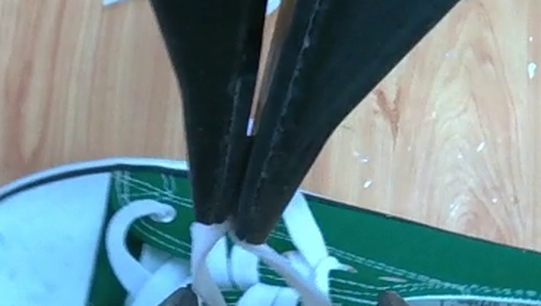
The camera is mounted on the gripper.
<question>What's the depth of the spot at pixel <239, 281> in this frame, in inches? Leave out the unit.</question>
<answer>8.0</answer>
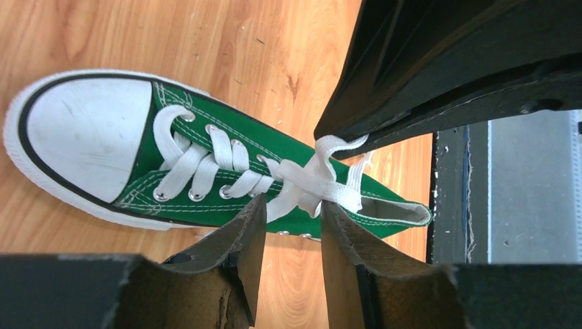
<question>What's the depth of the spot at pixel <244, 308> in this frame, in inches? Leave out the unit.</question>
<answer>3.2</answer>
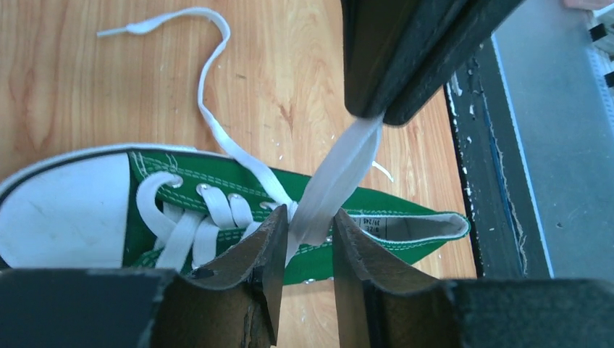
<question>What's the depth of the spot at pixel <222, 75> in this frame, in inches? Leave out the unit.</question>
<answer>9.3</answer>
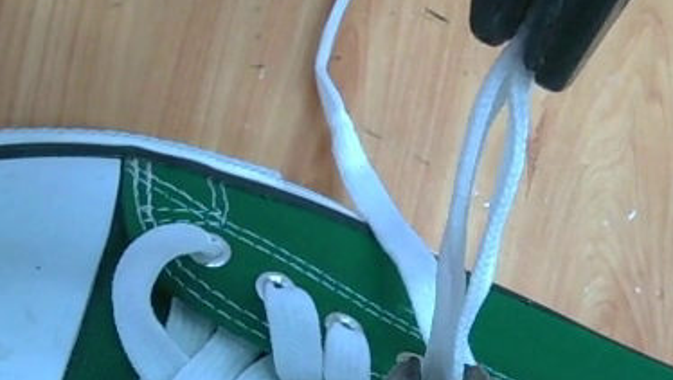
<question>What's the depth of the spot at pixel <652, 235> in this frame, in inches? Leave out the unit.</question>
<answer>9.8</answer>
